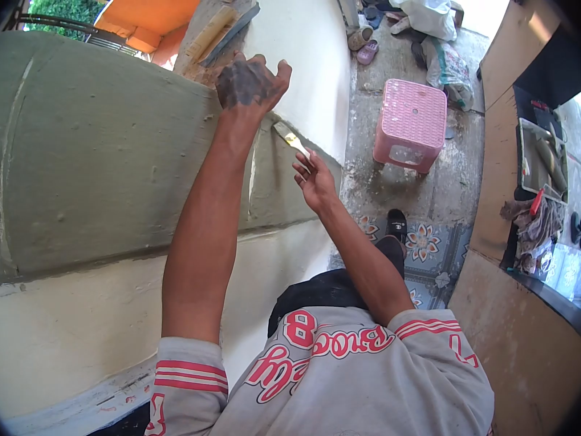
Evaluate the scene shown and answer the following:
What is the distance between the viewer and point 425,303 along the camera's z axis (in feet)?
3.83

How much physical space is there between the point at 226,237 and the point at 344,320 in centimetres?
26.1

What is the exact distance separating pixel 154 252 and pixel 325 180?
1.166 ft

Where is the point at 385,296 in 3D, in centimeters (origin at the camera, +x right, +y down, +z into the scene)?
(17.1, 13.9, 36.0)

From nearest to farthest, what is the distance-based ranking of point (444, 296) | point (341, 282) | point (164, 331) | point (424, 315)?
point (164, 331)
point (424, 315)
point (341, 282)
point (444, 296)

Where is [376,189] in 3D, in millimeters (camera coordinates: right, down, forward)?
(509, -170, 1249)

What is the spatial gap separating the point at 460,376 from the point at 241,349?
58.6cm

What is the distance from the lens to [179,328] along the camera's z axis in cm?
19.2

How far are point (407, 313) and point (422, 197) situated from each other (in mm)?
1058

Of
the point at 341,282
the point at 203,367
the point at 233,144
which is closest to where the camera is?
the point at 203,367

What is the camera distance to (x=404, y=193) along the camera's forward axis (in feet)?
3.86

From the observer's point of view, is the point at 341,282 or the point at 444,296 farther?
the point at 444,296

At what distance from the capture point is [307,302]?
421 millimetres

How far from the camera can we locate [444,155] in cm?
105.4

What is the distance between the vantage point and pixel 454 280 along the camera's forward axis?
106.6cm

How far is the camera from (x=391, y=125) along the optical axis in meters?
0.78

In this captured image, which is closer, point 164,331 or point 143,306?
point 164,331

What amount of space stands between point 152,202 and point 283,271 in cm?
57.5

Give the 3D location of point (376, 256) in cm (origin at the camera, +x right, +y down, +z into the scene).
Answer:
(16.5, 7.3, 40.0)

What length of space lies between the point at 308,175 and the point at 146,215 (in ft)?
1.25

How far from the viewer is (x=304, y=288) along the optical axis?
453 mm

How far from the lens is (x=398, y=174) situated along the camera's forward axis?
3.917ft

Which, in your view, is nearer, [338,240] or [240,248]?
[338,240]
